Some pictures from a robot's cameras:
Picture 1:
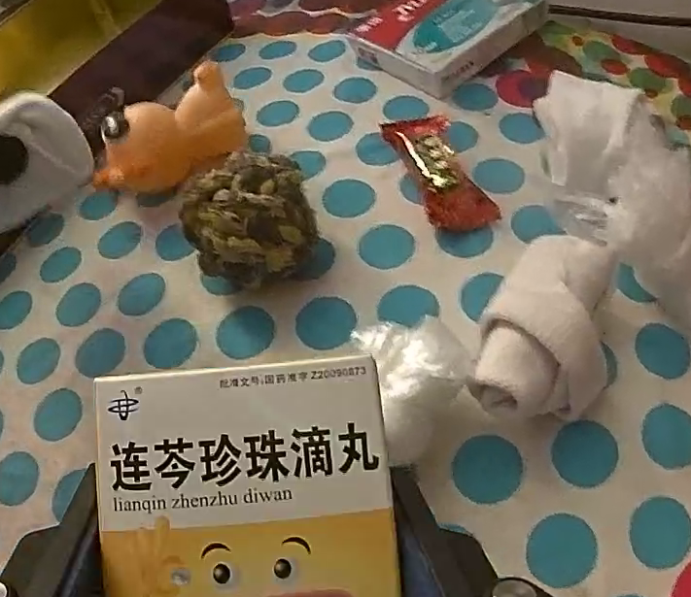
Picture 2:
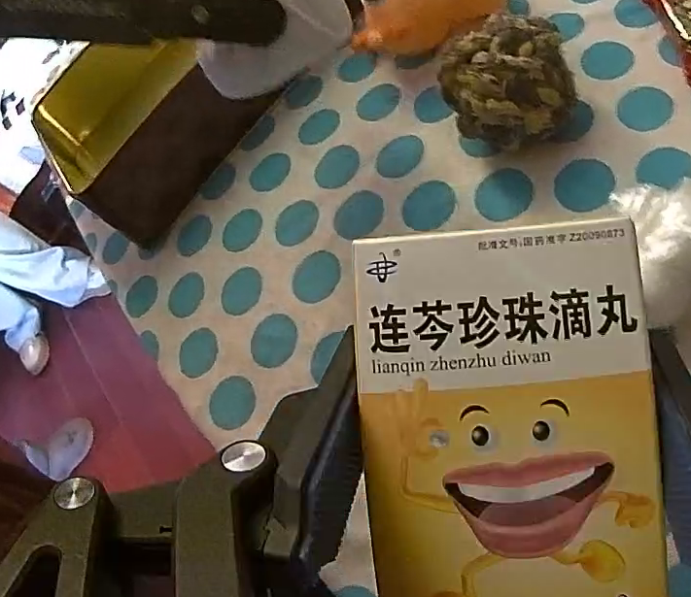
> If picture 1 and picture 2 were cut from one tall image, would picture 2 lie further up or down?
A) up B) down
B
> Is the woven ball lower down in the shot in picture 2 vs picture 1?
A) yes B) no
B
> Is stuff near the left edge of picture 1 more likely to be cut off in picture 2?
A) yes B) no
B
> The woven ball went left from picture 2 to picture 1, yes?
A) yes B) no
A
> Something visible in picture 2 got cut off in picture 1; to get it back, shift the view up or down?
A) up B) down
B
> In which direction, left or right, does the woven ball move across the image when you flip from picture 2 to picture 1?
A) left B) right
A
